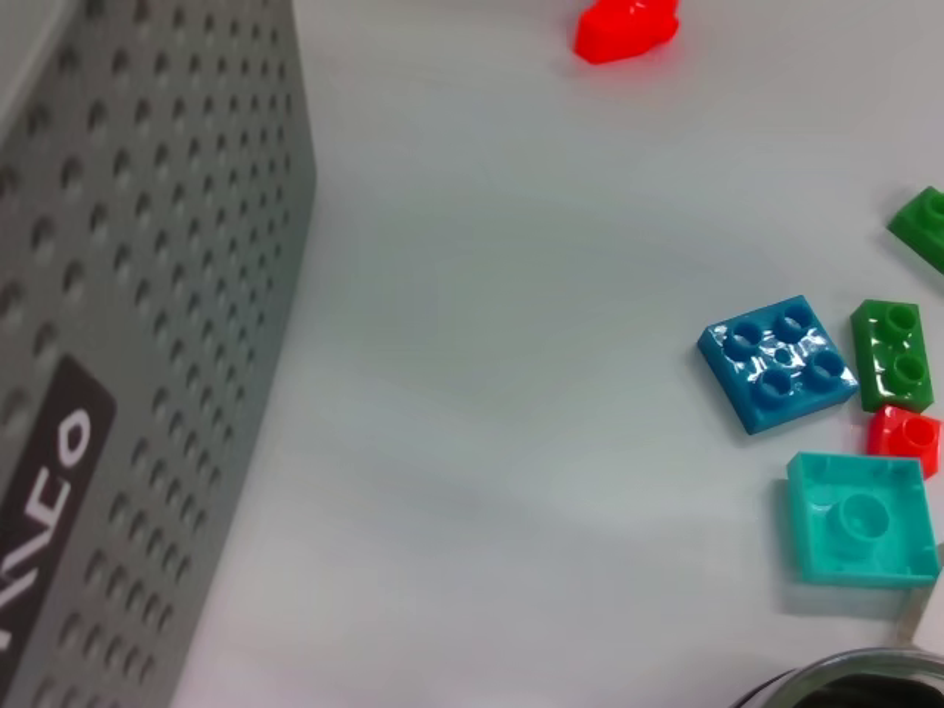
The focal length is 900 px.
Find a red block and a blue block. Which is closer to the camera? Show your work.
Red block: at (617, 28), depth ≈ 30.2 cm
Blue block: at (775, 360), depth ≈ 24.8 cm
Compare the depths: 24.8 < 30.2
Answer: blue block
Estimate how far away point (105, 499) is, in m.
0.147
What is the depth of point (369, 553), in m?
0.228
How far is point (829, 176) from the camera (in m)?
0.290
